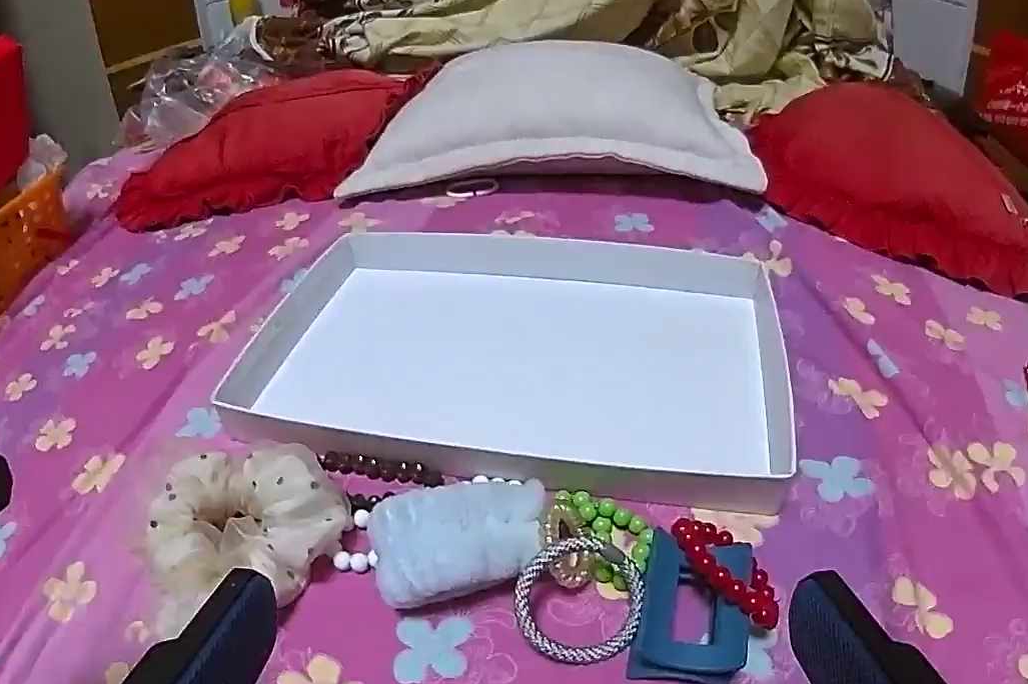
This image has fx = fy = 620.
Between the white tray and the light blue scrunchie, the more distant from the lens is the white tray.
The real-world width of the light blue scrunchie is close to 4.8 cm.
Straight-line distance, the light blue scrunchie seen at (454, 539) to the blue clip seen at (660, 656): 9.9 cm.
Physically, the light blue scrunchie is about 7.3 cm in length.
